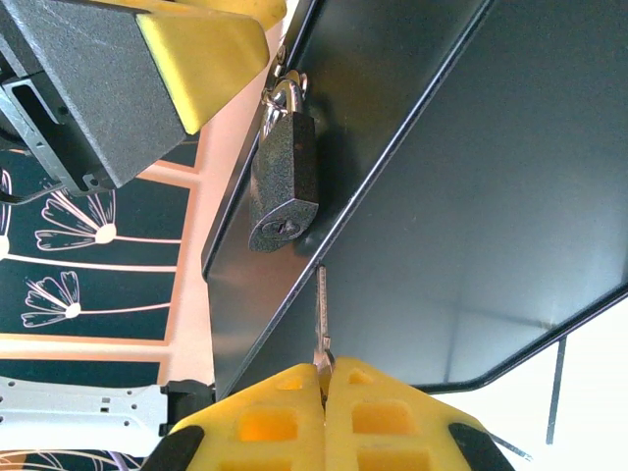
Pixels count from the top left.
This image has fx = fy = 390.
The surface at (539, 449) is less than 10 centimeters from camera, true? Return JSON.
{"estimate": false}
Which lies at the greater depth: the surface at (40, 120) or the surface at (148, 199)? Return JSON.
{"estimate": "surface at (148, 199)"}
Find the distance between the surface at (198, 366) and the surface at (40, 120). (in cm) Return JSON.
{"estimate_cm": 74.9}
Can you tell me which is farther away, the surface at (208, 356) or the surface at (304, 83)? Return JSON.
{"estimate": "surface at (208, 356)"}
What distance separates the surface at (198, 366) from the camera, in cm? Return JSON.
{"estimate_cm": 79.6}
